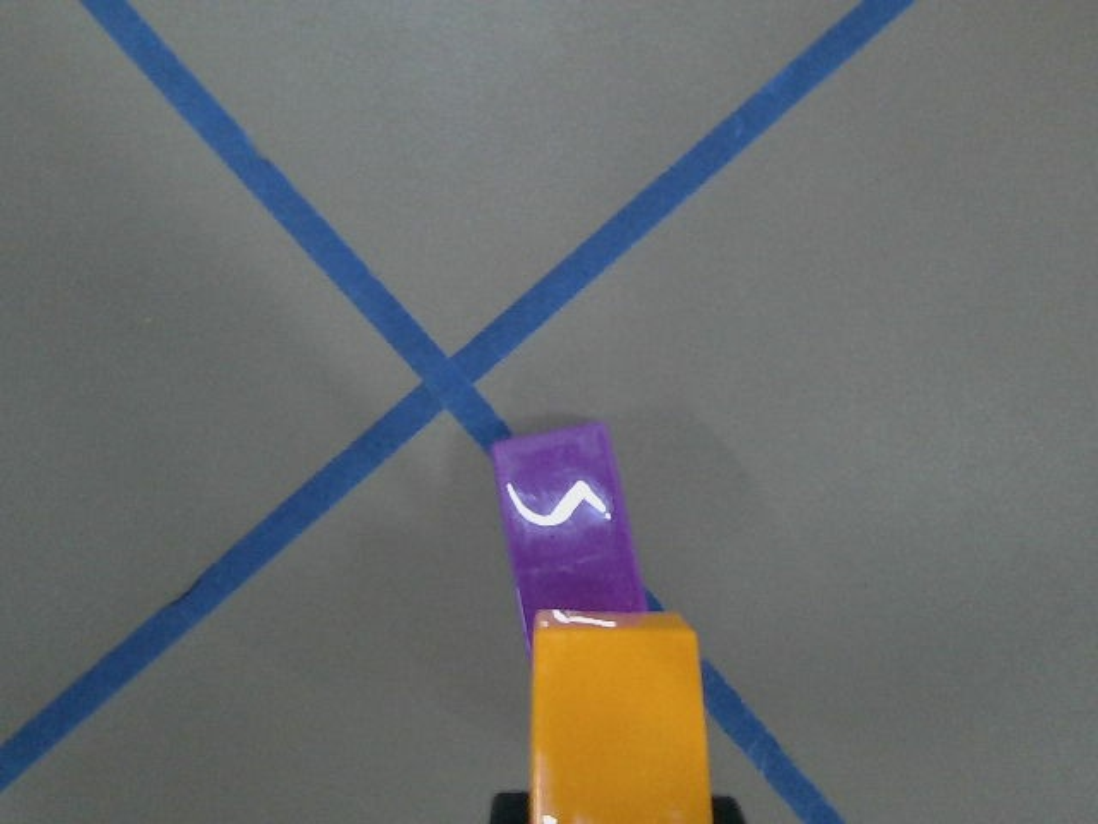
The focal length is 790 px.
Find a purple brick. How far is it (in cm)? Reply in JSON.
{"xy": [567, 534], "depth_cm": 19.5}
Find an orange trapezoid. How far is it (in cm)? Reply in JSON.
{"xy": [618, 711], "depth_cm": 14.1}
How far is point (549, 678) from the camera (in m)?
0.144
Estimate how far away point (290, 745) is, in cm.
22.7
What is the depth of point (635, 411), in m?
0.227
